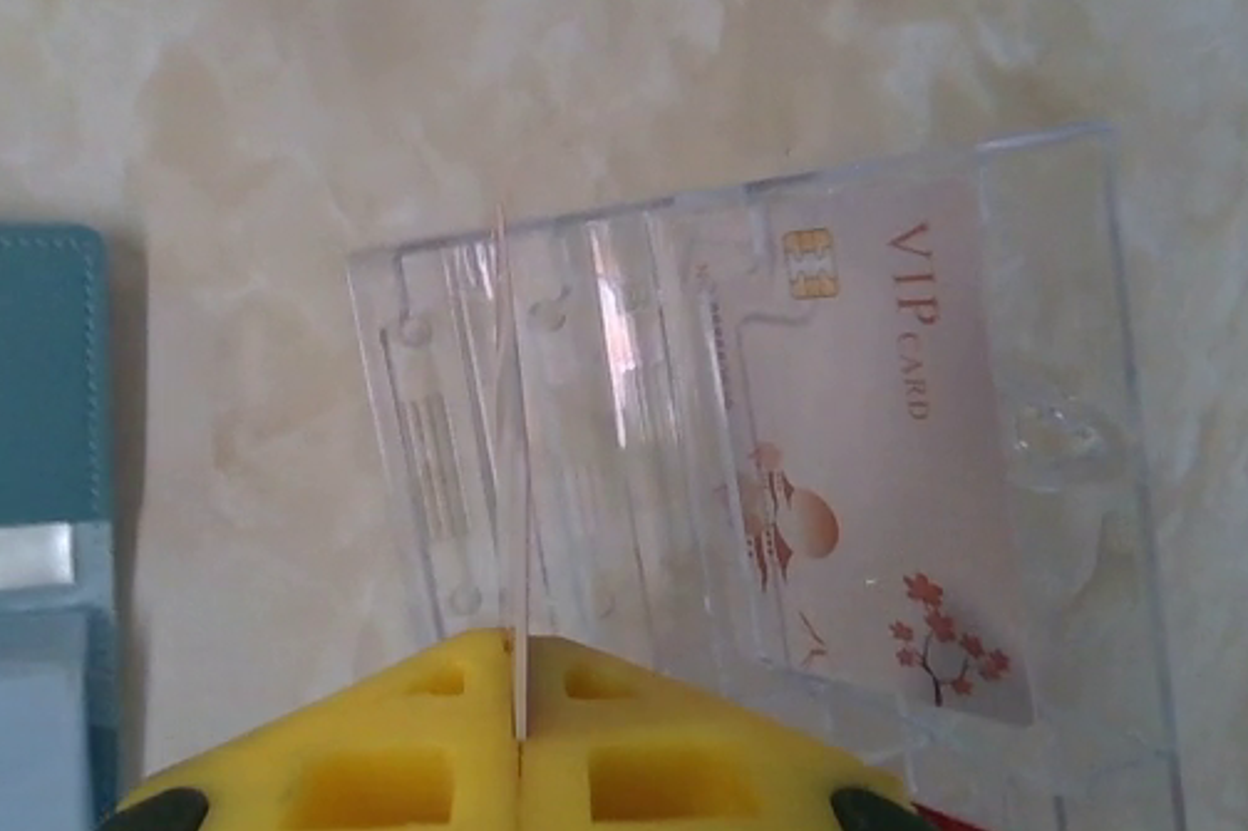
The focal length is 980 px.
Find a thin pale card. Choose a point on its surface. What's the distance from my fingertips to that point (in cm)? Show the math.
Where the fingertips would meet: pixel (513, 689), depth ≈ 9.3 cm
Thin pale card: pixel (849, 321), depth ≈ 15.5 cm
Forward = object depth − fingertip depth = 15.5 − 9.3 = 6.2 cm
Right of the fingertips ≈ 5.4 cm
Down from the fingertips ≈ -3.5 cm
Straight-line distance = √(forward² + right² + down²) = √(6.2² + 5.4² + (-3.5)²) = 8.9 cm
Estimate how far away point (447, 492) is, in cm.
21.8
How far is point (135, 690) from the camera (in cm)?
20.1
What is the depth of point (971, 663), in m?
0.151
